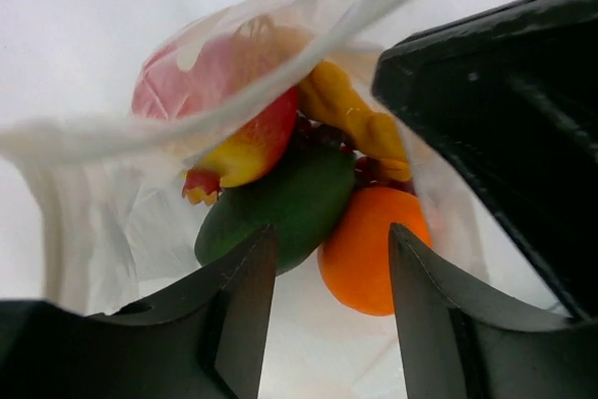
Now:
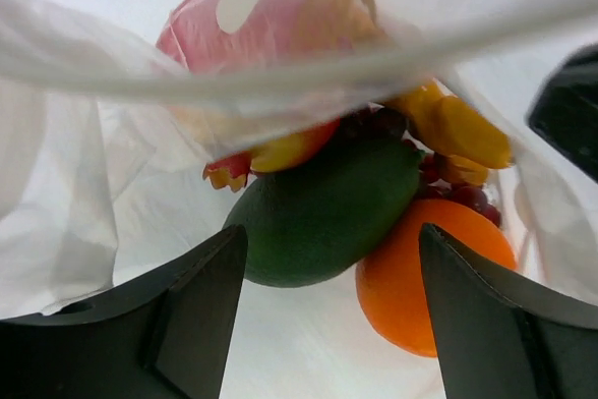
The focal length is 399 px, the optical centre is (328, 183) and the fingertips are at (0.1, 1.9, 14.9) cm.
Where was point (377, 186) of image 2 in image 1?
[325, 184]
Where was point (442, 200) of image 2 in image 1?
[376, 187]
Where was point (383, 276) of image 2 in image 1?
[338, 250]
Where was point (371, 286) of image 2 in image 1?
[331, 263]
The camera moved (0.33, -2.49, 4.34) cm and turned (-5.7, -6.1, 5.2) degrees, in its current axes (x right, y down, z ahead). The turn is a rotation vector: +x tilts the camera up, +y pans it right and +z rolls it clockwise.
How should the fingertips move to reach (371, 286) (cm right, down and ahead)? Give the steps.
Same point in image 1: (331, 263)
Lens distortion: small
Without the rotation = (331, 263) rotated by (5.7, 6.1, -5.2) degrees = (379, 220)
Disparity in y = 220 - 286 = -66 px
Pixels from centre = 220 - 183 = 37 px
Depth = (focal length · move down - pixels from centre · move ahead) / disparity = (399 · (-2.49) - 37 · 4.34) / (-66) = (-993.51 - 160.58) / (-66) = -1154.09 / (-66) = 17.5 cm
Right of the camera = (x - centre x) · depth / focal length = (371 - 328) · 17.5 / 399 = 1.9 cm
Down from the camera = (y - centre y) · depth / focal length = (286 - 183) · 17.5 / 399 = 4.5 cm
Offset = (right, down, depth) - fingertips = (1.9, 4.5, 17.5) - (0.1, 1.9, 14.9) = (1.8, 2.6, 2.6) cm
If I closed now, would that point be between the fingertips? no
